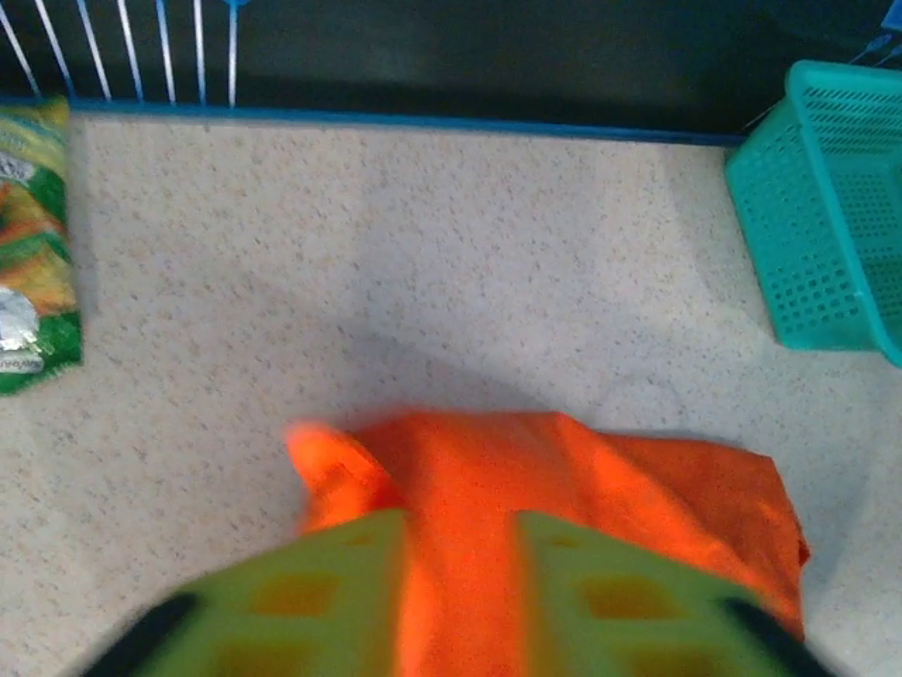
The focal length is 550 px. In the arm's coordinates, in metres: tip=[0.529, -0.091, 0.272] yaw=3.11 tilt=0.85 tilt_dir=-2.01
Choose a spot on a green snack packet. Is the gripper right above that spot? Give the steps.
Green snack packet: at (38, 306)
Spot straight below the gripper: (282, 513)
Offset right in the picture ~ -0.133 m
Offset up in the picture ~ 0.102 m
Picture right, in the arm's axes = (cos(yaw), sin(yaw)) = (cos(3.11), sin(3.11)) = (-1.000, 0.032)
Picture up, in the arm's axes = (-sin(yaw), cos(yaw)) = (-0.032, -1.000)
Move = offset right * picture right + offset up * picture up = -0.133 * (-1.000, 0.032) + 0.102 * (-0.032, -1.000) = (0.130, -0.106) m
Target = tip + move = (0.529, -0.091) + (0.130, -0.106) = (0.659, -0.197) m
Distance to move = sqrt(0.130**2 + (-0.106)**2) = 0.168 m
Lined up (within 0.02 m)? 0.168 >= 0.02, so no
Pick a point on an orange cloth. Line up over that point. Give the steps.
Orange cloth: at (706, 504)
Spot straight below the gripper: (282, 513)
Offset right in the picture ~ 0.301 m
Offset up in the picture ~ 0.006 m
Picture right, in the arm's axes = (cos(yaw), sin(yaw)) = (cos(3.11), sin(3.11)) = (-1.000, 0.032)
Picture up, in the arm's axes = (-sin(yaw), cos(yaw)) = (-0.032, -1.000)
Move = offset right * picture right + offset up * picture up = 0.301 * (-1.000, 0.032) + 0.006 * (-0.032, -1.000) = (-0.301, 0.004) m
Target = tip + move = (0.529, -0.091) + (-0.301, 0.004) = (0.228, -0.087) m
Distance to move = sqrt((-0.301)**2 + 0.004**2) = 0.301 m
Lined up already (within 0.02 m)? 0.301 >= 0.02, so no
